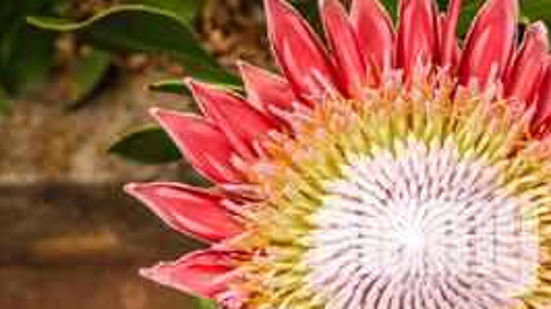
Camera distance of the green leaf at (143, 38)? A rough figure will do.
42cm
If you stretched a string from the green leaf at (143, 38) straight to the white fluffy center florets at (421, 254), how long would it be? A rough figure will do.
13cm
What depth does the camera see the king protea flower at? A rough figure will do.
37cm
